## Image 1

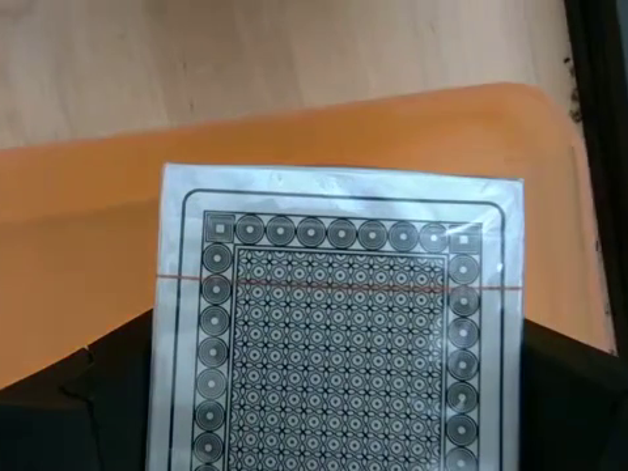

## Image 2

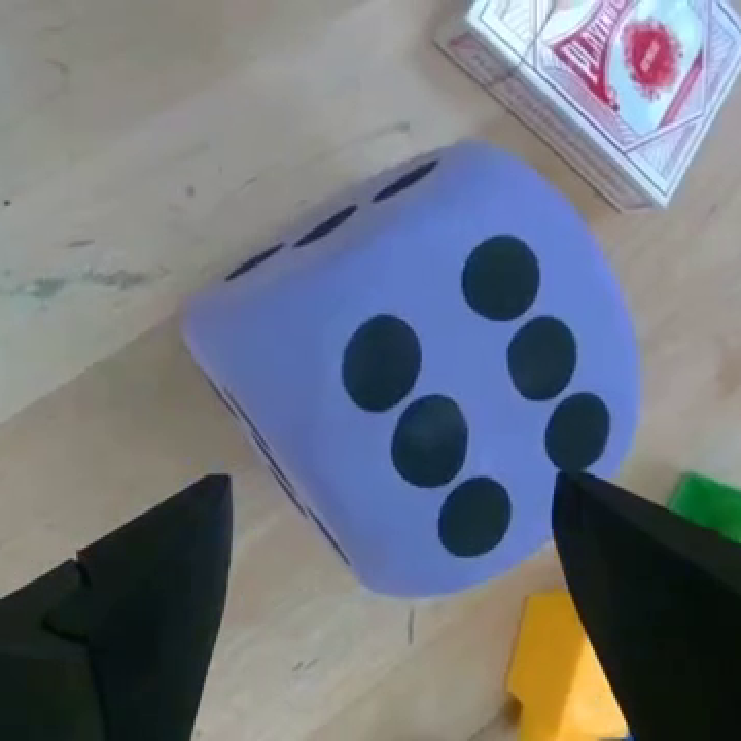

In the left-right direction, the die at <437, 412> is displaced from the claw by 10 millimetres right.
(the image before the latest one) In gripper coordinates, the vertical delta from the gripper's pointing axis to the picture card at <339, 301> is 19 millimetres up.
